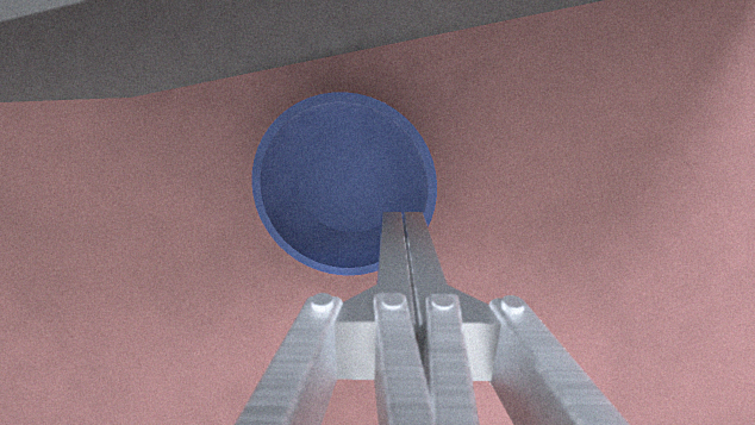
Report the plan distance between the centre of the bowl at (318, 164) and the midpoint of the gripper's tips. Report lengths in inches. 1
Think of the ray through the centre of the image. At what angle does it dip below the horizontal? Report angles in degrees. 73
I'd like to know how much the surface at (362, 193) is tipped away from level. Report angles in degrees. 0
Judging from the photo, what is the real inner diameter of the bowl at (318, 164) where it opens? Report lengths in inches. 3
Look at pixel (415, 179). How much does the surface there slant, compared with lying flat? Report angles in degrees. 51
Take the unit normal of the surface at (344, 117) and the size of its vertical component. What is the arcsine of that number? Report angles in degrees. 43
